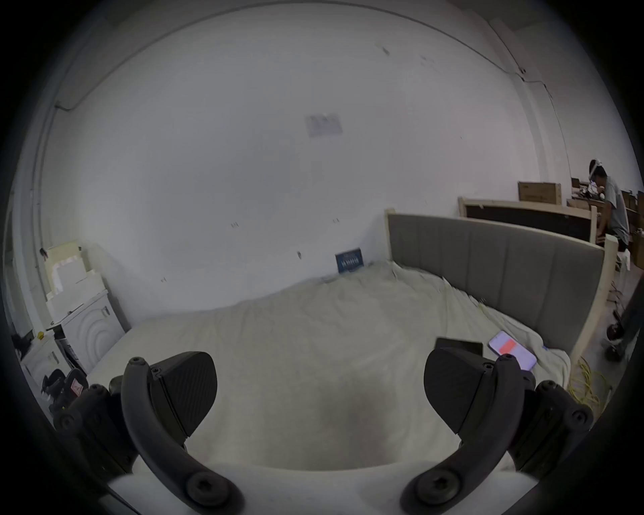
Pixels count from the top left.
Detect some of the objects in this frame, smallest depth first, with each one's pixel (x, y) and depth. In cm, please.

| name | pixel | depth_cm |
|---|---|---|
| smartphone | [476, 347] | 38.9 |
| dark blue box | [350, 261] | 125.7 |

